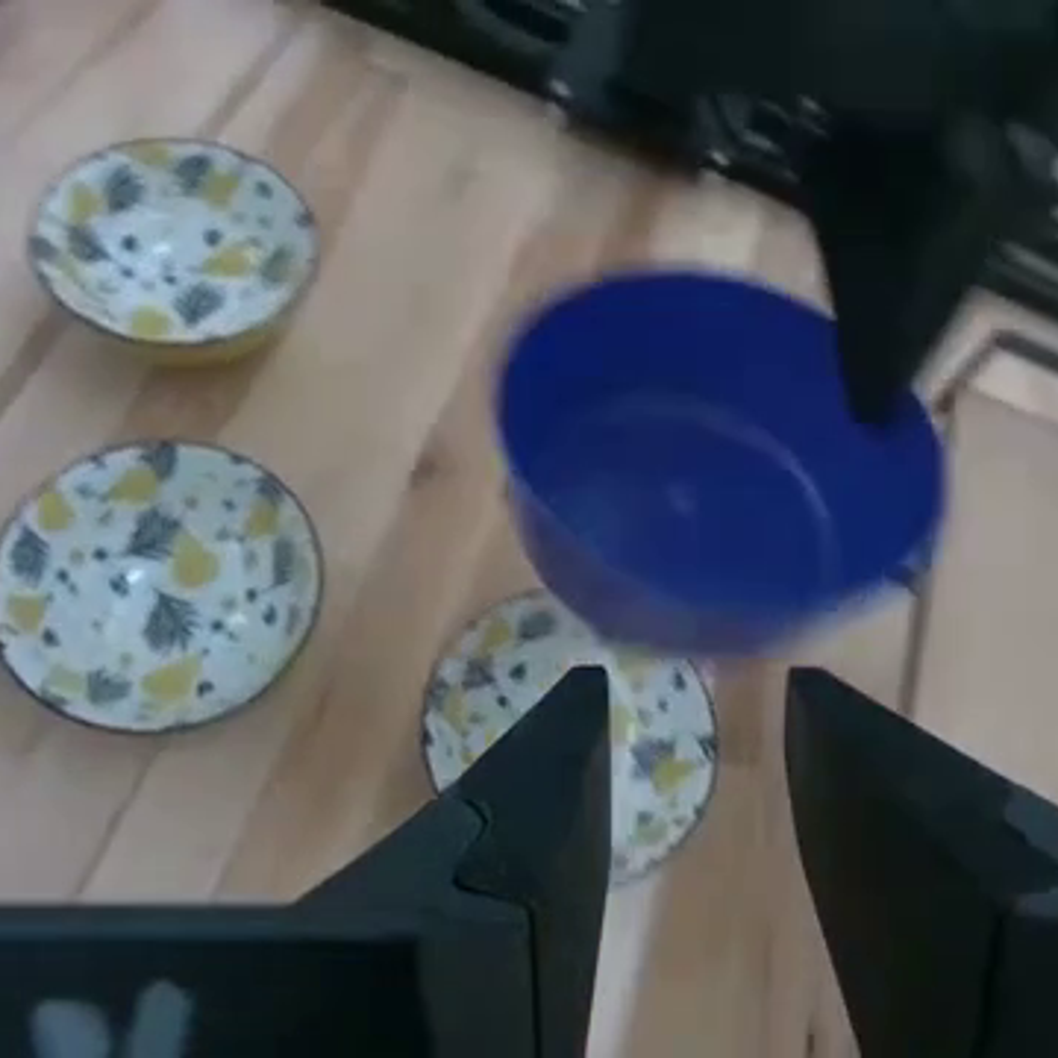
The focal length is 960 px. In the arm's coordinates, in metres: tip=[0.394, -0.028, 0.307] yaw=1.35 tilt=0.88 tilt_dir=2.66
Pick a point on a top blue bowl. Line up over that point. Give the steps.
Top blue bowl: at (724, 509)
Where the gripper would land: (396, 932)
Gap right in the image: about 0.060 m
Gap up in the image: about 0.095 m
Image right, in the arm's axes = (cos(yaw), sin(yaw)) = (cos(1.35), sin(1.35)) = (0.219, 0.976)
Image up, in the arm's axes = (-sin(yaw), cos(yaw)) = (-0.976, 0.219)
Move = gap right * image right + gap up * image up = 0.060 * (0.219, 0.976) + 0.095 * (-0.976, 0.219) = (-0.080, 0.079) m
Goal = tip + move = (0.394, -0.028) + (-0.080, 0.079) = (0.314, 0.051) m
Distance to move = sqrt((-0.080)^2 + 0.079^2) = 0.112 m
Lined up already (within 0.02 m)? 0.112 >= 0.02, so no
